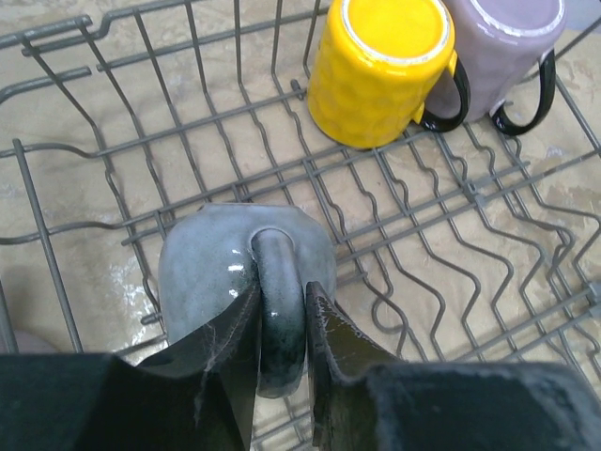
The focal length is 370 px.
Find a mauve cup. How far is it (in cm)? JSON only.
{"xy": [505, 37], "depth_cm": 23.1}
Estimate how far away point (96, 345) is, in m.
0.241
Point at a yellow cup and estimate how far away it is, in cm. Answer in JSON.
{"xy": [385, 52], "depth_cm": 21.5}
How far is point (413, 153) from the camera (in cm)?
30.8
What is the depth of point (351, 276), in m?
0.277
